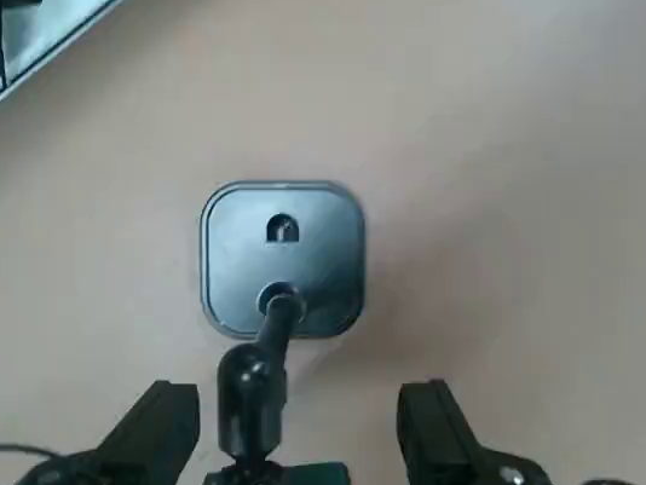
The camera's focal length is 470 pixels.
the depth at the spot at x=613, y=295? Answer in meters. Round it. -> 0.38
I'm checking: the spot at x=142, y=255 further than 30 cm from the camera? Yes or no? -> Yes
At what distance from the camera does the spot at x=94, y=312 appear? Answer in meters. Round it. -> 0.37
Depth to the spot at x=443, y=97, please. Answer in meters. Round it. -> 0.38
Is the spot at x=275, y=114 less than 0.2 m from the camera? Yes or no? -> No
